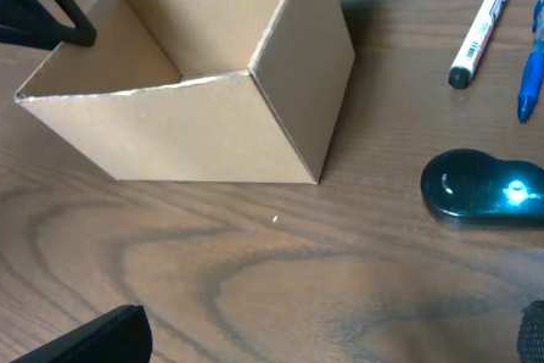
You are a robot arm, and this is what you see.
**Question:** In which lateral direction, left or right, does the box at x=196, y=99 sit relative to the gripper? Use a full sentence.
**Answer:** To reach the box at x=196, y=99, the hand has to go left.

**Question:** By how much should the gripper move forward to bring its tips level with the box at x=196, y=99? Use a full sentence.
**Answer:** The fingertips would come level with the box at x=196, y=99 after a forward move of 148 mm.

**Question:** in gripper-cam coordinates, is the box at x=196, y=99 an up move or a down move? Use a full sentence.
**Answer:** In the wrist camera image, pointing straight at the box at x=196, y=99 requires the gripper to move up.

